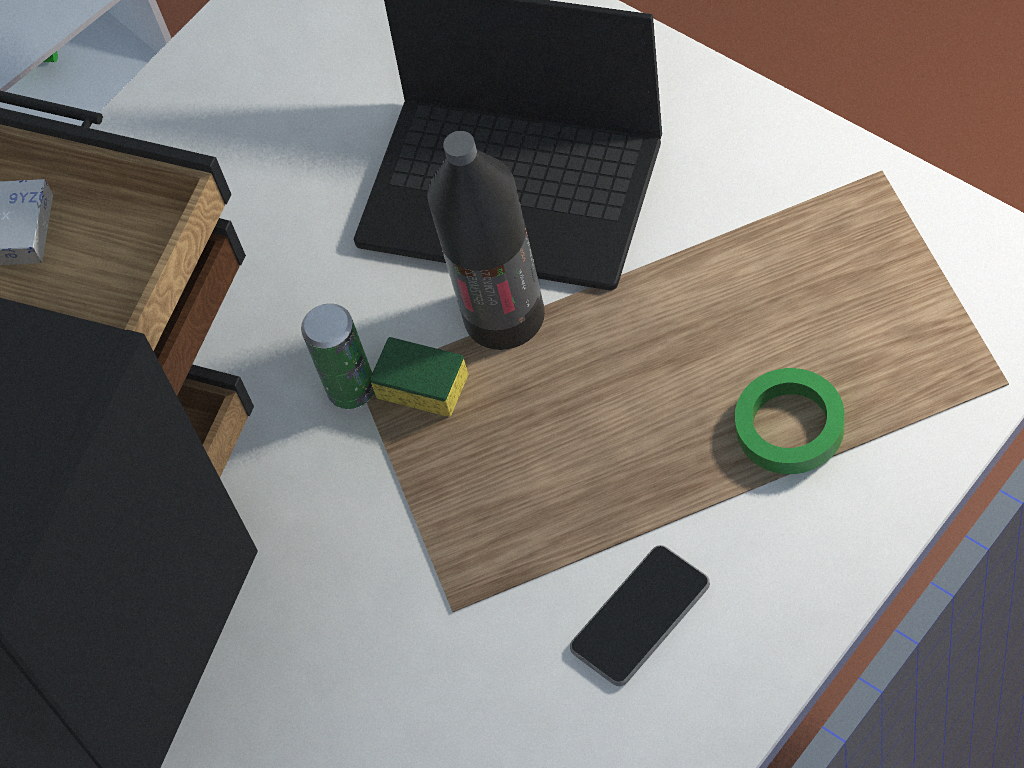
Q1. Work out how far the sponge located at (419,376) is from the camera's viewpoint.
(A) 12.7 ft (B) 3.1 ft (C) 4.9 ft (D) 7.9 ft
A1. D

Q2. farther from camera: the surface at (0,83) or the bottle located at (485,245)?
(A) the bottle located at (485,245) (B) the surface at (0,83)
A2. B

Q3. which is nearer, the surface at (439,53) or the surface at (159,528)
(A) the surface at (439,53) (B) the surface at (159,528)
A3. B

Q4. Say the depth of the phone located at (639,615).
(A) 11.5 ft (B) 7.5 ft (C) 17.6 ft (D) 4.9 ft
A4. B

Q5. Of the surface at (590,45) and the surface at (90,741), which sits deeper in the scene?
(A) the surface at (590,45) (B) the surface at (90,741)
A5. A

